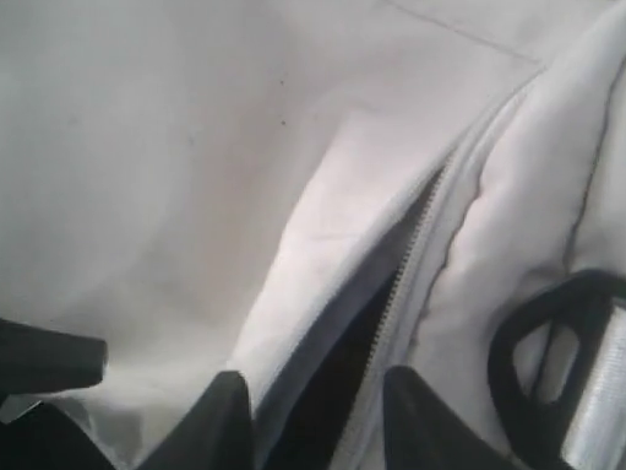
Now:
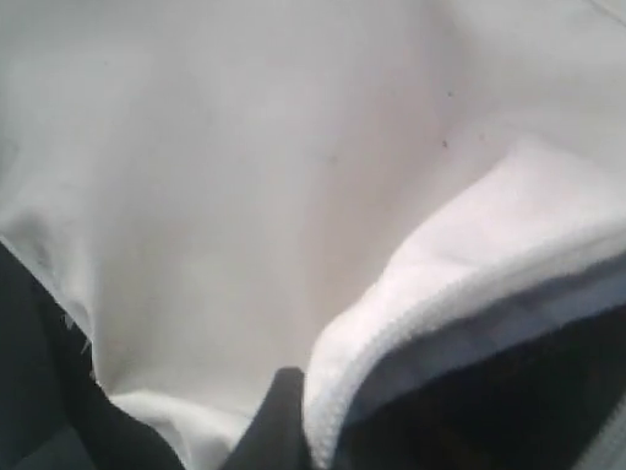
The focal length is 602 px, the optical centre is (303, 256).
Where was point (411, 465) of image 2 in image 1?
on the gripper
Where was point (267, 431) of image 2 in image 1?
on the gripper
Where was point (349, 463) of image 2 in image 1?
on the gripper
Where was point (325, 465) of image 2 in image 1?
on the gripper
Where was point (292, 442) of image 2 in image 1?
on the gripper
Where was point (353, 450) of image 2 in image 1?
on the gripper
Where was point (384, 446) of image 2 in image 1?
on the gripper
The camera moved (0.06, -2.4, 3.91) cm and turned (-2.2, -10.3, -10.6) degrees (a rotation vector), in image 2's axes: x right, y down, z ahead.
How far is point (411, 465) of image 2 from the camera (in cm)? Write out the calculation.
In image 1: it moves with the camera, so can't triangulate
Depth ≈ 8.2 cm
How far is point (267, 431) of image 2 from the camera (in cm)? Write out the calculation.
In image 1: it moves with the camera, so can't triangulate
Depth ≈ 9.2 cm
